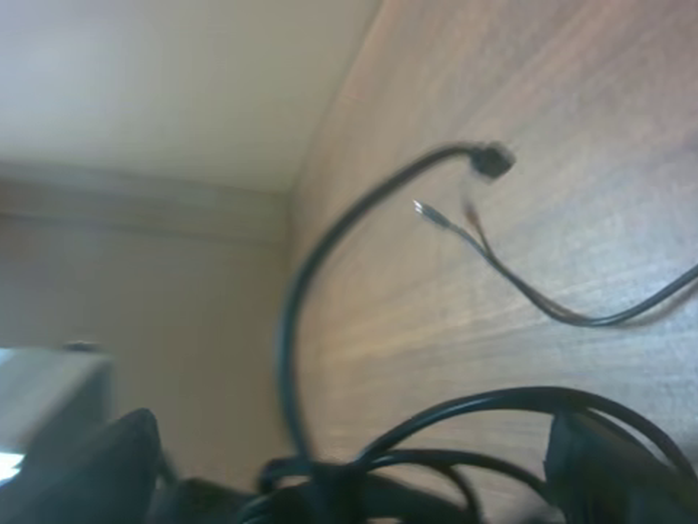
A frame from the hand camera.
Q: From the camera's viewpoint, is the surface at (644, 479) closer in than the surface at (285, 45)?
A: Yes
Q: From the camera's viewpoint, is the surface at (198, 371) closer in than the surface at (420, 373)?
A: No
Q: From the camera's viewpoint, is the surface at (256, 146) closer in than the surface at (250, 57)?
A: No
